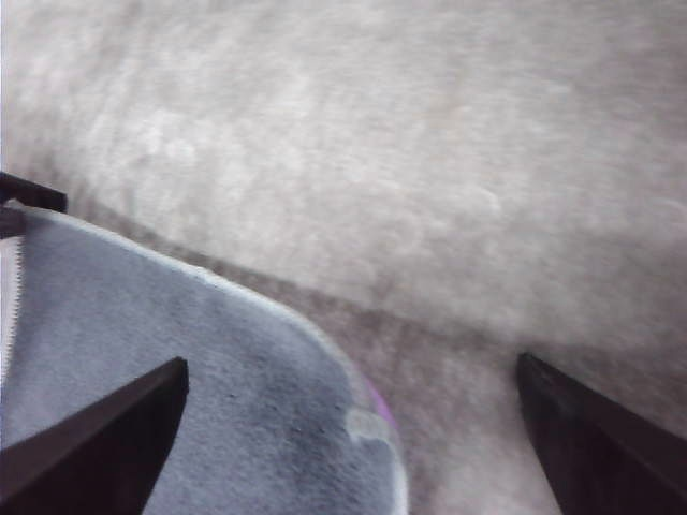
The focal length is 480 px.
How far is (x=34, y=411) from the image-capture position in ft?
0.831

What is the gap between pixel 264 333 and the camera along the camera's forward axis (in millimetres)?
179

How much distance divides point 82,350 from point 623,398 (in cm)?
23.4

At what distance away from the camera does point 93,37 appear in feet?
0.973

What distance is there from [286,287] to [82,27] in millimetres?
252

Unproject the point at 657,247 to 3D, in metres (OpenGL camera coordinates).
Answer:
(0.073, 0.002, -0.116)

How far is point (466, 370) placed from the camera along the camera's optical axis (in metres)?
0.136

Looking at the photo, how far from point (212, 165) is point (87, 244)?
0.282 ft

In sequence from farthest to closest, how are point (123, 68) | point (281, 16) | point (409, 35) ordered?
point (123, 68), point (281, 16), point (409, 35)

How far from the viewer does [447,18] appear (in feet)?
0.526

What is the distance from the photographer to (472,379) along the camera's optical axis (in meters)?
0.134

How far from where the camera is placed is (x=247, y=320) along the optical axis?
0.184 m

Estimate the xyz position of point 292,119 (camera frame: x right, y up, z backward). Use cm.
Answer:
(-2.4, 5.4, -19.1)

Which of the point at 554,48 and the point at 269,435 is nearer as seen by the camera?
the point at 554,48

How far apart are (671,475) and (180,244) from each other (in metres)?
0.192

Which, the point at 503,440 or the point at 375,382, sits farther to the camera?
the point at 375,382

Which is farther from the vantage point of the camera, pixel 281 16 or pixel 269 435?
pixel 281 16

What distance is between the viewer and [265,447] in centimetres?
16.9

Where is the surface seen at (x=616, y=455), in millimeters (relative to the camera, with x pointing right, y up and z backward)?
(43, -32, -79)

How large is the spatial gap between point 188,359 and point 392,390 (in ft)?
0.308

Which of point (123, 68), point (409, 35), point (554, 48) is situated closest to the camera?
point (554, 48)

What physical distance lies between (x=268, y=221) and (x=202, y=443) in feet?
0.289

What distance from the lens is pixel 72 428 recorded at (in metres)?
0.087
